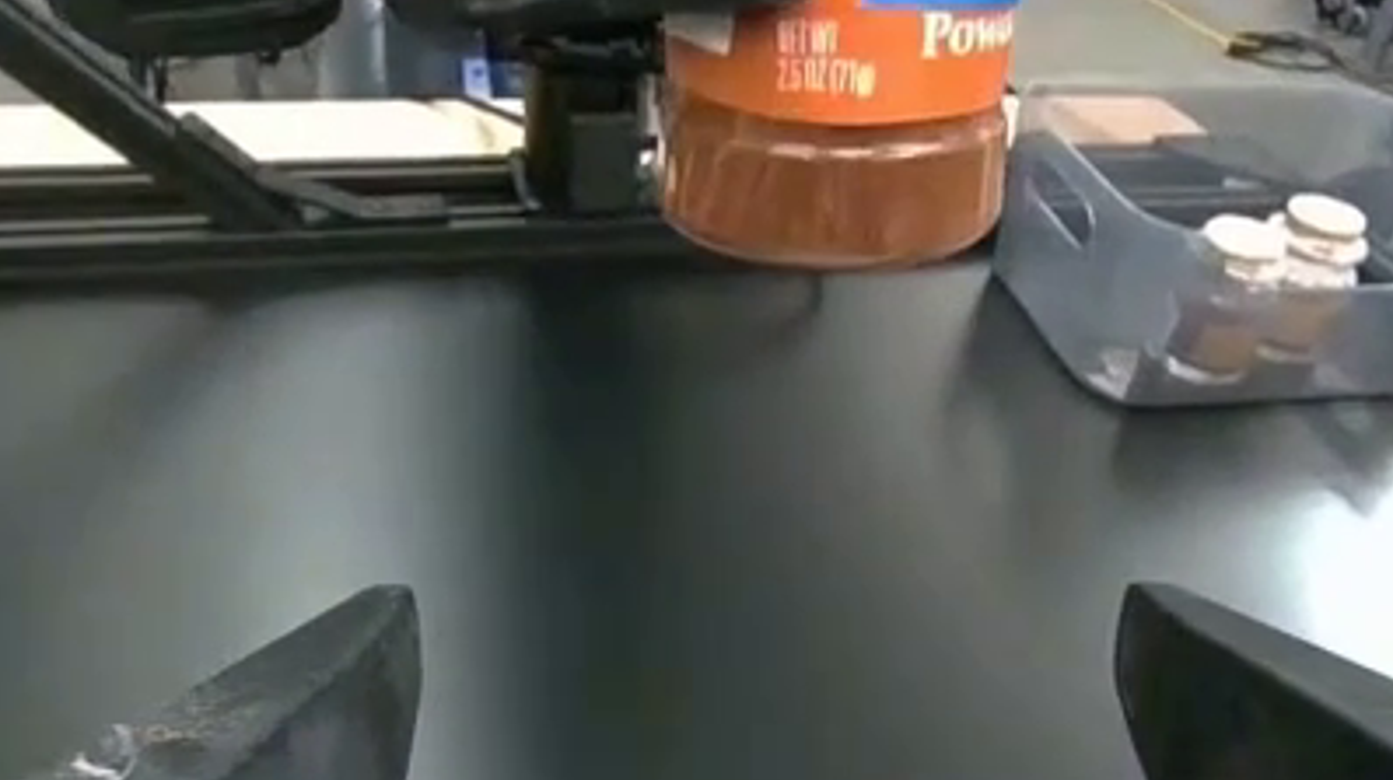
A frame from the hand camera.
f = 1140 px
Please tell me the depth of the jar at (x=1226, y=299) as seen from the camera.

Somewhere near 429 millimetres.

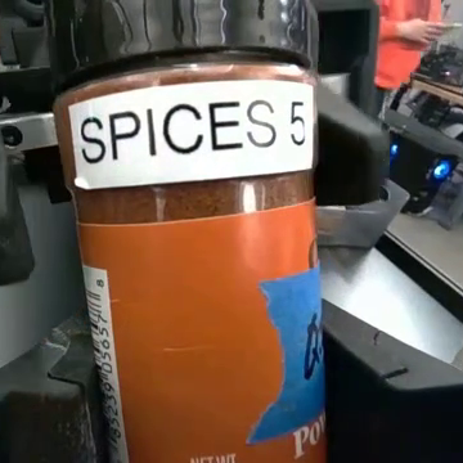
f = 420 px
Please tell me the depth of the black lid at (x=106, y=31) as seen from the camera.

Somewhere near 56 millimetres.

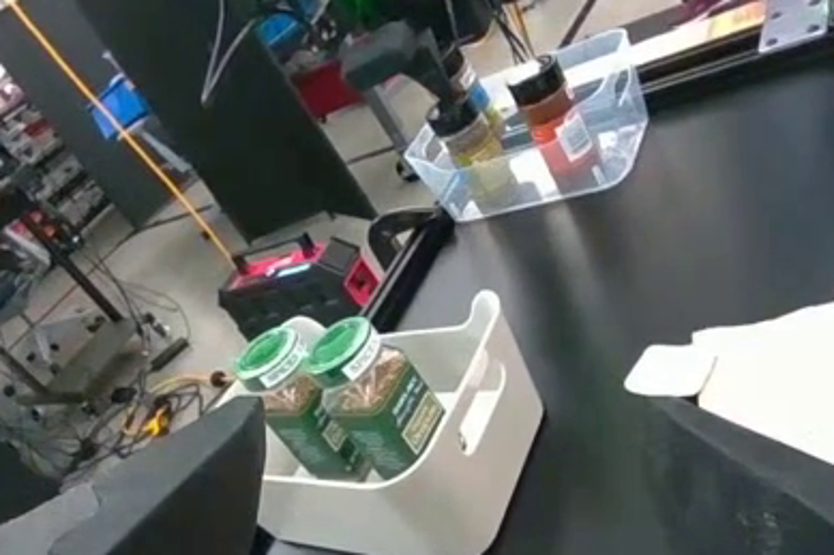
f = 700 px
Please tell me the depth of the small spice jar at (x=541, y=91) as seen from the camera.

Somewhere near 557 millimetres.

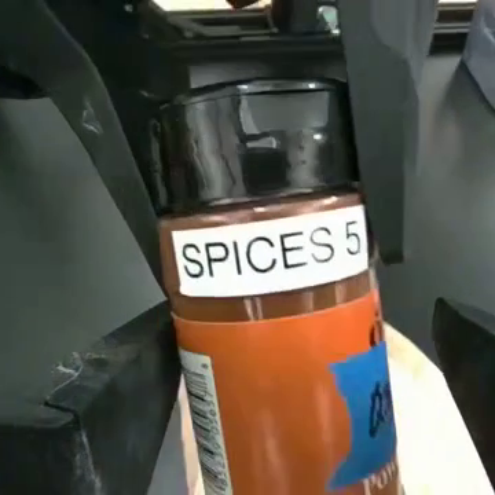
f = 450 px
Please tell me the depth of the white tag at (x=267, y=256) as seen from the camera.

Somewhere near 77 millimetres.

